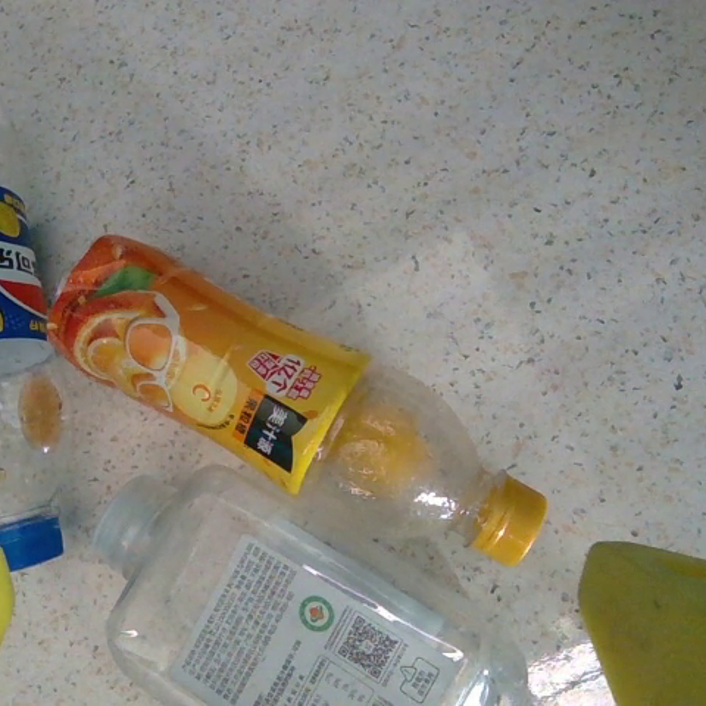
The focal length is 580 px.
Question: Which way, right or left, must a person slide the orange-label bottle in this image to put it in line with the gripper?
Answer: Right.

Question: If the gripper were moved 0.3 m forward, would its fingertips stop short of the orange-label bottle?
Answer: No.

